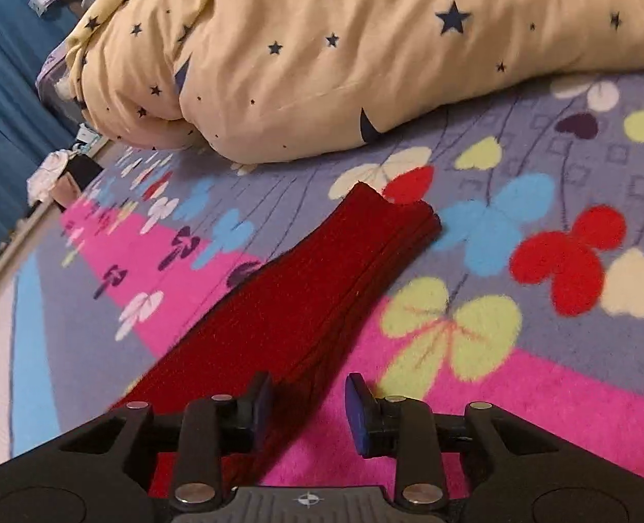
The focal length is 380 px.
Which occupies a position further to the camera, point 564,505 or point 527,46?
point 527,46

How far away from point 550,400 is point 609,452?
0.031 metres

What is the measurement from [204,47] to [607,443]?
36.0 centimetres

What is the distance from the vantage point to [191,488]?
0.055 metres

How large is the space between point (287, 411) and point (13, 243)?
1.802m

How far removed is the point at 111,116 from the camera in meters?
0.381

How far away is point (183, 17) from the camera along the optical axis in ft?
0.905

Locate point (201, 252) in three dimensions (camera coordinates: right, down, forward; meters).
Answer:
(-0.109, -0.009, 0.338)

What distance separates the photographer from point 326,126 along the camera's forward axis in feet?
0.952

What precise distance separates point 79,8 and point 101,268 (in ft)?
7.482

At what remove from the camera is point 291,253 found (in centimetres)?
23.3

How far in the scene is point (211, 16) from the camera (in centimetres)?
27.4

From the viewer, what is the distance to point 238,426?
0.091 metres

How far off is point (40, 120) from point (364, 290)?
2.357 meters

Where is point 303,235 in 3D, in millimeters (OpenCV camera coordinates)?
(-13, -18, 270)

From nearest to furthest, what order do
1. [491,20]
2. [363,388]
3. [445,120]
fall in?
1. [363,388]
2. [491,20]
3. [445,120]

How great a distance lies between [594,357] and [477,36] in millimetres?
206

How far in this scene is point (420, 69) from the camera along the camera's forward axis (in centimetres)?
23.6

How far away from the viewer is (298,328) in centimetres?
18.6

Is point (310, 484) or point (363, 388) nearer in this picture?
point (363, 388)

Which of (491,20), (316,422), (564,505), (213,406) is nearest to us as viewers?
(564,505)

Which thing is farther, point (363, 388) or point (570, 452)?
point (363, 388)

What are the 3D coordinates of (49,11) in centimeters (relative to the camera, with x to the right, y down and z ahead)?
(-160.7, -156.1, 152.1)
